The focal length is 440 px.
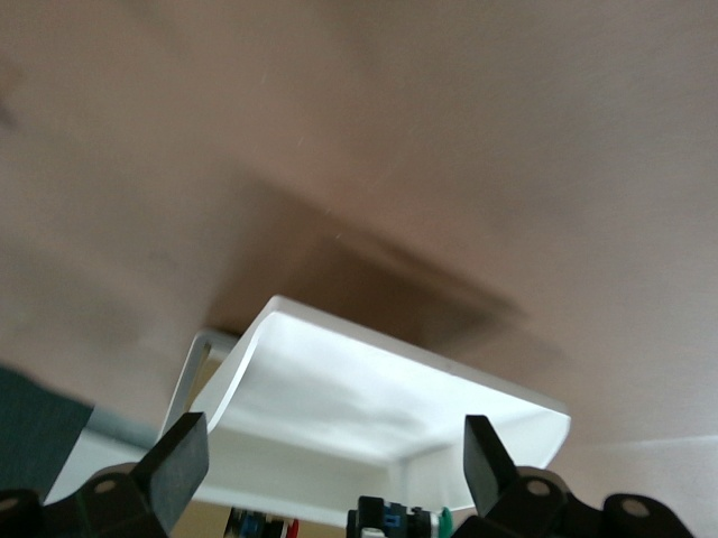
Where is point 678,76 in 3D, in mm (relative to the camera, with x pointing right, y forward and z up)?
(153, 209, 95)

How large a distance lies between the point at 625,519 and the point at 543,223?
0.23 meters

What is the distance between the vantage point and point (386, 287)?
1.237 feet

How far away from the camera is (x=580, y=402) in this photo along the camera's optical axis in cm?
50.4

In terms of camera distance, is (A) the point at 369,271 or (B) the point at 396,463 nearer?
(A) the point at 369,271

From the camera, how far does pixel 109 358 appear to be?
1.936 ft

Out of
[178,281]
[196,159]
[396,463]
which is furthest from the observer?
[396,463]

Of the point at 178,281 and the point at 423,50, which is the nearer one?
the point at 423,50

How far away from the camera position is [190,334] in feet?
1.64

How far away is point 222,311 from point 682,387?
1.577ft

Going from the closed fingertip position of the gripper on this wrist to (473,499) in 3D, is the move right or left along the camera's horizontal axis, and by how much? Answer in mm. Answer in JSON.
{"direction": "right", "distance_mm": 46}

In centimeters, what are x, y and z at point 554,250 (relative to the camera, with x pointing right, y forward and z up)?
(14.0, 31.5, 1.7)

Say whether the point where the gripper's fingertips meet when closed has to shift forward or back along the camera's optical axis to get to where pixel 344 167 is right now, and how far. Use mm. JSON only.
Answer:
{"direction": "forward", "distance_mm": 116}

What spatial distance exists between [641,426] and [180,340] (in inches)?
22.61

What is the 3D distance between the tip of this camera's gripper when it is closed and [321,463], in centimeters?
27.6

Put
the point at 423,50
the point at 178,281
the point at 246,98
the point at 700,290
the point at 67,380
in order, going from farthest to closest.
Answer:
1. the point at 67,380
2. the point at 178,281
3. the point at 700,290
4. the point at 246,98
5. the point at 423,50

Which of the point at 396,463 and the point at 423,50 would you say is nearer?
the point at 423,50

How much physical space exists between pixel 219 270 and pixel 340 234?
0.13m

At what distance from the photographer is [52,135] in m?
0.29

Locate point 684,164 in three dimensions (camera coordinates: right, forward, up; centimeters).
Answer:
(18.4, 24.5, 6.3)

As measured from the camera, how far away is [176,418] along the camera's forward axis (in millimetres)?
414

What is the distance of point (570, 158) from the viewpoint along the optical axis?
25.2 centimetres

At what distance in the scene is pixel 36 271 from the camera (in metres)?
0.44

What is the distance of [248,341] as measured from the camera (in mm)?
255

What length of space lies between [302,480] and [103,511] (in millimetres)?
329

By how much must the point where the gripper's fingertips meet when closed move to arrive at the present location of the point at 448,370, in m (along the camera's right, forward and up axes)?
(0.065, 0.112, 0.001)

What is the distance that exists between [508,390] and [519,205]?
12.6cm
